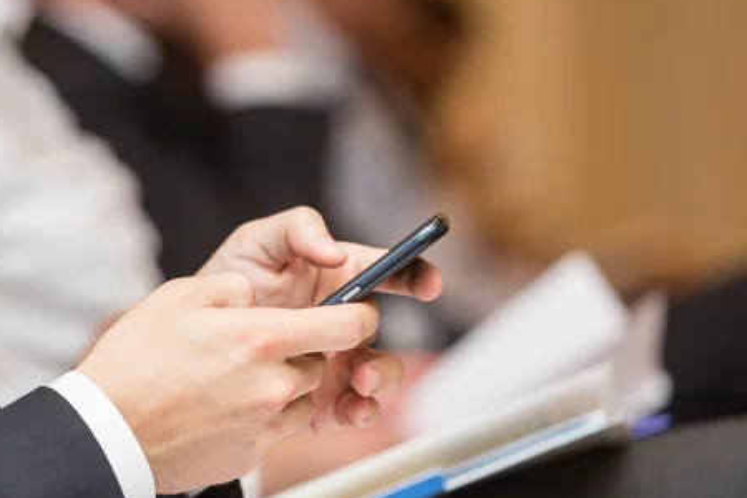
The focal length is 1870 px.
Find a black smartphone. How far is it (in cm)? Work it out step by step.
Pixel: (392, 263)
Opposite edges: (322, 306), (447, 219)
Size in pixels = sqrt((447 - 322)^2 + (306 - 219)^2) = 152 px
Actual size ≈ 7.4 cm
Distance = focal length * actual size / size in pixels = 1870 * 7.4 / 152 = 91.0 cm
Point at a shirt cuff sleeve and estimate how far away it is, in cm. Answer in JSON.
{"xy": [113, 442], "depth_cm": 88.7}
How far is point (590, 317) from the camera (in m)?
1.24
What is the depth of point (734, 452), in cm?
112.6
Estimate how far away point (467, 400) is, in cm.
134.5
